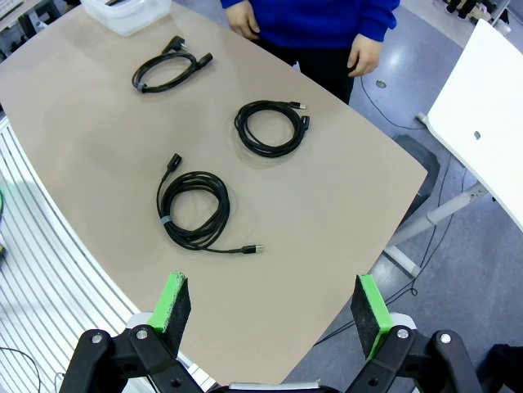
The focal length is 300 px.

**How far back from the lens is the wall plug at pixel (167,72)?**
approximately 63.2 cm

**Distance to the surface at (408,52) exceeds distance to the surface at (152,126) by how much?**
approximately 151.8 cm

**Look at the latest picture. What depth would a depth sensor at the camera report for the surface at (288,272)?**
approximately 49.5 cm

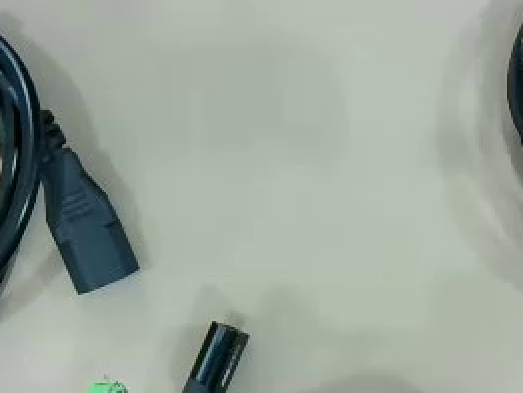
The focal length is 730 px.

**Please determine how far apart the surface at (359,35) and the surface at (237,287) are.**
approximately 10.5 cm

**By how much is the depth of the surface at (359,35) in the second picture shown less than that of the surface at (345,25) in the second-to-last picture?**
38.7 cm

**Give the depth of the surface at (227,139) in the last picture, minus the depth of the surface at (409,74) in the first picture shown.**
-171.7 cm

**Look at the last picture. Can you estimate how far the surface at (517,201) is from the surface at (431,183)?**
approximately 3.6 cm

